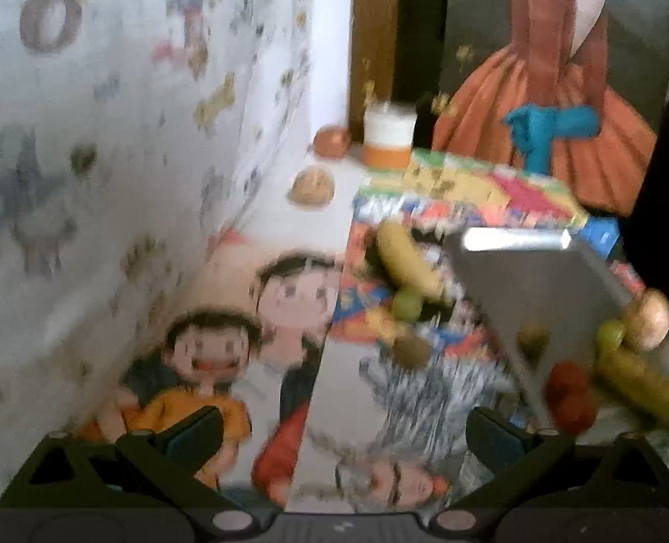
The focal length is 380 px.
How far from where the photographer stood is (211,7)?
0.743 ft

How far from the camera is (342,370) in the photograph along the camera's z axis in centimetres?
25.6

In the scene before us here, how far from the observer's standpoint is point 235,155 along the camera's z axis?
13.22 inches

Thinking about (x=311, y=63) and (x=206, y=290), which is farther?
(x=311, y=63)

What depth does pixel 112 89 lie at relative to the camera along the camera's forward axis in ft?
0.528

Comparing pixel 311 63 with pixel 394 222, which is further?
pixel 311 63

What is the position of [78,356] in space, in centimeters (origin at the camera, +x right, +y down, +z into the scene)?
(-13.7, 4.1, 16.6)

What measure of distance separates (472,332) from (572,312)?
0.122 meters

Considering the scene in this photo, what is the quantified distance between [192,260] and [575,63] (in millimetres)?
912

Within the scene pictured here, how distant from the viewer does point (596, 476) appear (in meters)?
0.058

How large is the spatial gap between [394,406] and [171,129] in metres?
0.233

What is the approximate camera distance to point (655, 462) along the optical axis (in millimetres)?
57

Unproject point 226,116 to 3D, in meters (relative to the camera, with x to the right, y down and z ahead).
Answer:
(-0.091, -0.134, 0.297)

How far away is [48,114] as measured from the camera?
0.410 feet

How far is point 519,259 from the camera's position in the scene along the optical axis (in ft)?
1.284

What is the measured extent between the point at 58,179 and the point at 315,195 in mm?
345

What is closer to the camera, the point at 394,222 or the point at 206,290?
the point at 206,290

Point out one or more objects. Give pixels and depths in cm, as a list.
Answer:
- metal tray [562, 290]: 34.7 cm
- long yellow-green fruit [650, 388]: 20.8 cm
- colourful cloth [449, 187]: 56.7 cm
- yellow banana [408, 262]: 32.9 cm
- brownish kiwi [411, 350]: 25.4 cm
- small green fruit [611, 334]: 26.8 cm
